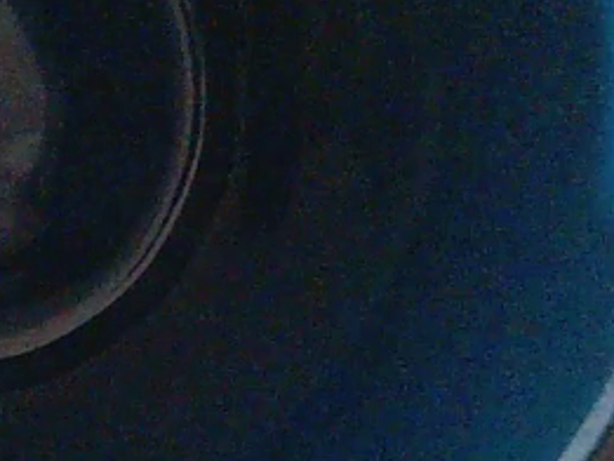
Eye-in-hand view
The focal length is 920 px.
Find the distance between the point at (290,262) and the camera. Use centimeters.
I'd say 10.6 centimeters.
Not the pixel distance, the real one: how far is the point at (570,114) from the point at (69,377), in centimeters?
Around 6.9 centimeters.
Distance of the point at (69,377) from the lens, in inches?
The camera is 4.6 inches from the point at (69,377).
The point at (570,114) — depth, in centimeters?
The point at (570,114) sits about 7.9 centimeters away.
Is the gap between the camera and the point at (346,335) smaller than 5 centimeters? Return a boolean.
False
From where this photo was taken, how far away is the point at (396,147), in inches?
Approximately 3.8 inches.
